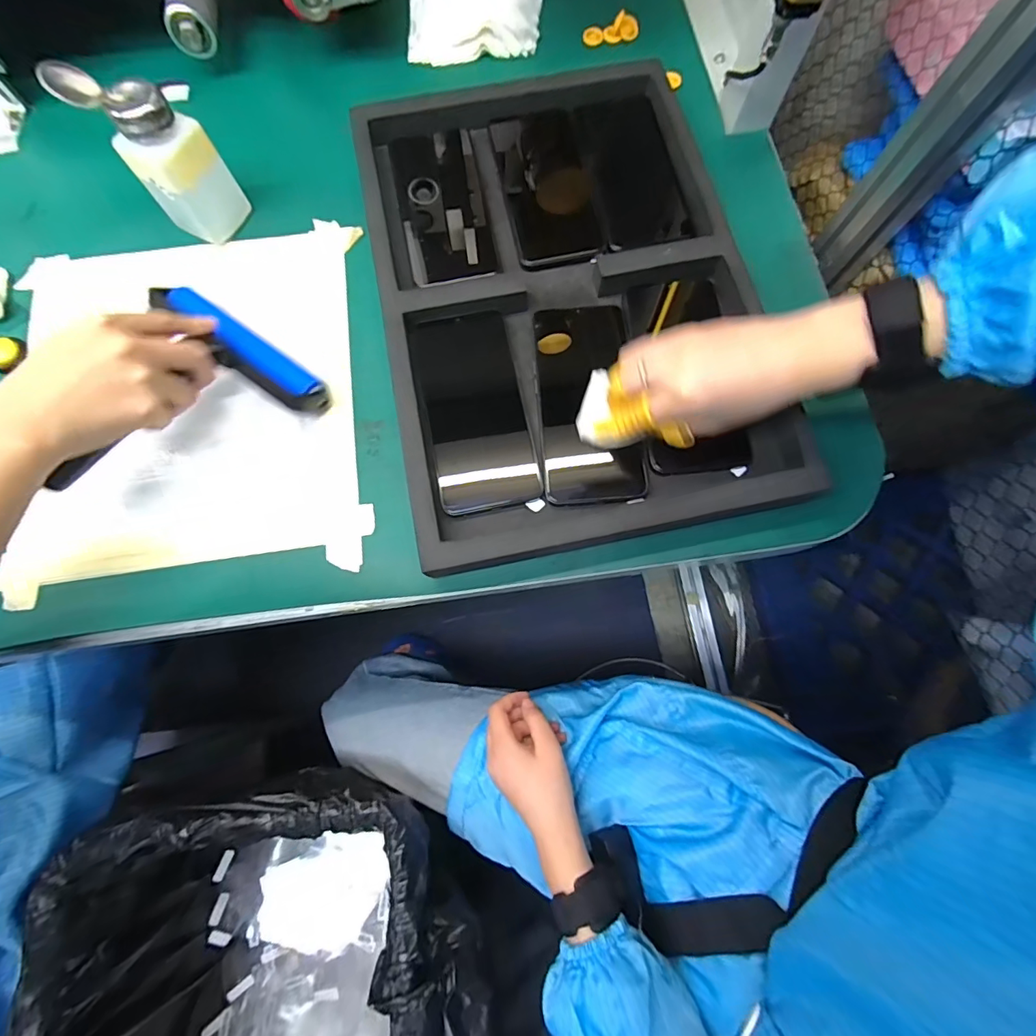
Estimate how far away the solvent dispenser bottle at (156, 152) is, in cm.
37.8
